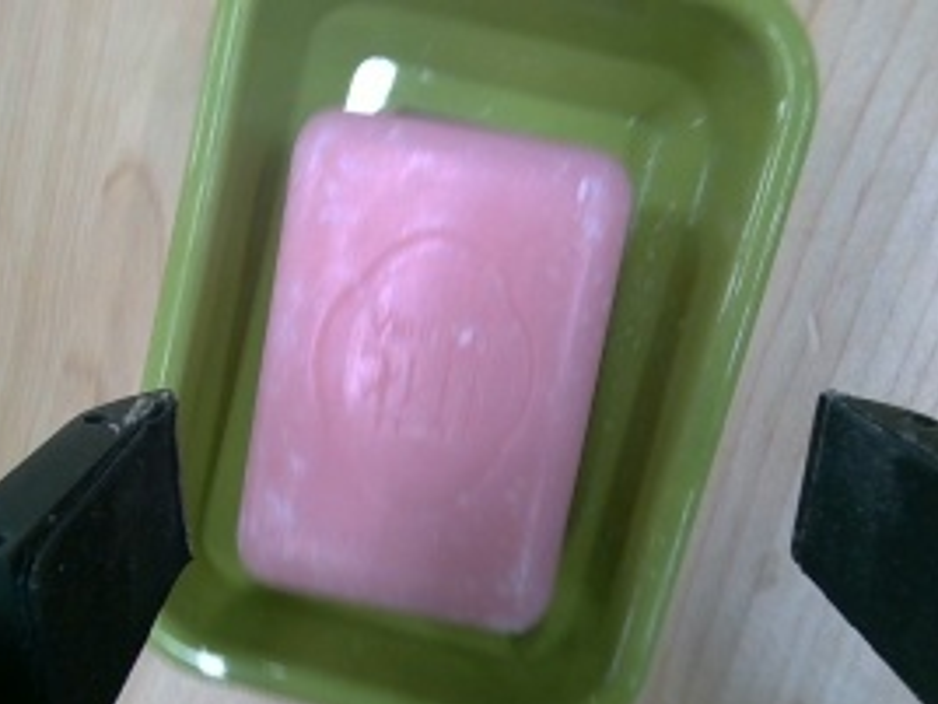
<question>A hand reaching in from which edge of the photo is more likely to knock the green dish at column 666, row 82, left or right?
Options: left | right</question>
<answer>right</answer>
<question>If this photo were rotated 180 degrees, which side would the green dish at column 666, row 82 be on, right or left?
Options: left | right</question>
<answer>left</answer>
